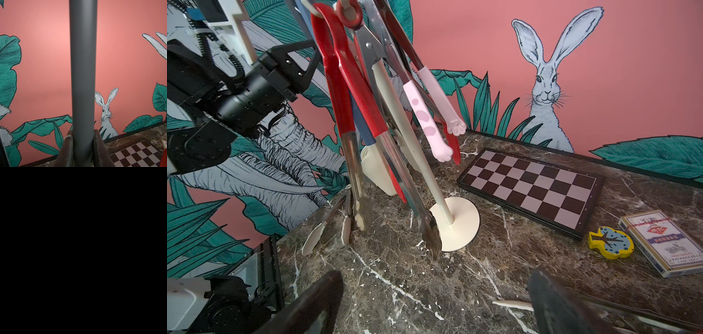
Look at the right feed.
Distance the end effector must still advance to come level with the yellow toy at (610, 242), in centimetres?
17.0 cm.
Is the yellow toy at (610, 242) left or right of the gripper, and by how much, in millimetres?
Right: 297 mm.
